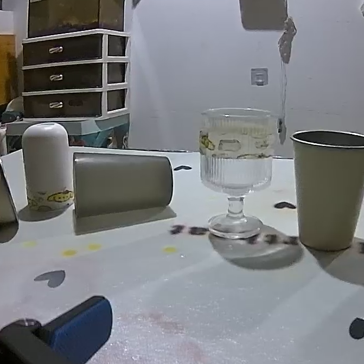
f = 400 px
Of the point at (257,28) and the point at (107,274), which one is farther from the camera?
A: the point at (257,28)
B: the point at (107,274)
A: the point at (257,28)
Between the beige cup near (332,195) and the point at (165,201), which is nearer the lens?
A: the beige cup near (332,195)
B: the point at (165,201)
A: the beige cup near (332,195)
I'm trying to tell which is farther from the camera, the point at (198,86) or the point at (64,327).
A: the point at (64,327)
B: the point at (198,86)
B: the point at (198,86)
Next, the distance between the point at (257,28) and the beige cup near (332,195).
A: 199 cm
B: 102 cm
B: 102 cm
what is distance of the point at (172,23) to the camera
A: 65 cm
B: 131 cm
B: 131 cm
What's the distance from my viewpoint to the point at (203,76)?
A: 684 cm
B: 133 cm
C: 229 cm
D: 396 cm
B: 133 cm
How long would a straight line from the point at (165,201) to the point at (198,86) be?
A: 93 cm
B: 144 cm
A: 93 cm
